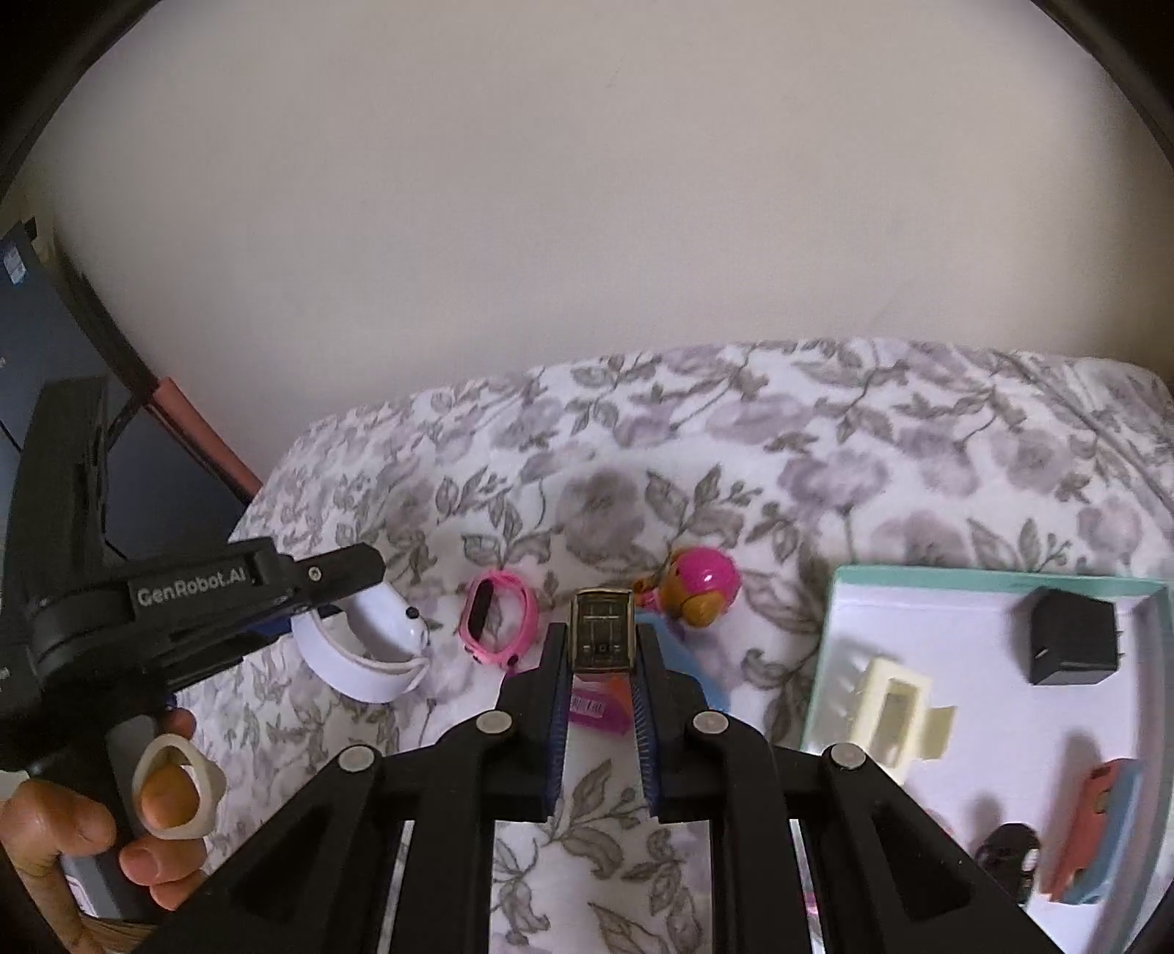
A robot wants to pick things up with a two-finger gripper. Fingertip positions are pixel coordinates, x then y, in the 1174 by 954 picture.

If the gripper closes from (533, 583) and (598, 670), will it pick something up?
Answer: No

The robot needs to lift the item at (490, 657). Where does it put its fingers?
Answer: [[454, 647], [548, 579]]

